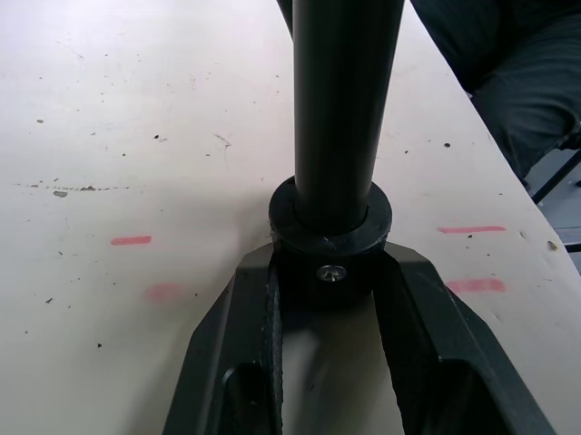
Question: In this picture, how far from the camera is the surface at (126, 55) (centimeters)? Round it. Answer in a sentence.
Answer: The depth of the surface at (126, 55) is 15 cm.

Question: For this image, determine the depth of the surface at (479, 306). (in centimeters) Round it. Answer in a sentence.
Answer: The distance from the camera to the surface at (479, 306) is 10 cm.

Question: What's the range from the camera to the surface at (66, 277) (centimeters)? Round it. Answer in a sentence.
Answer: The camera depth at the surface at (66, 277) is 9 cm.

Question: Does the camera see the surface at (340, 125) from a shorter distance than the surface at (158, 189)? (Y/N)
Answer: Y

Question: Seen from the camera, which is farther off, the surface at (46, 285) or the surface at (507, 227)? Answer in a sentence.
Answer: Between the surface at (46, 285) and the surface at (507, 227), the one lying at greater depth is the surface at (507, 227).

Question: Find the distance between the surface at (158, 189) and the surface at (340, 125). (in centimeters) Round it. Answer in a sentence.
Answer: Taking depth into account, the surface at (158, 189) and the surface at (340, 125) are 7 cm apart.

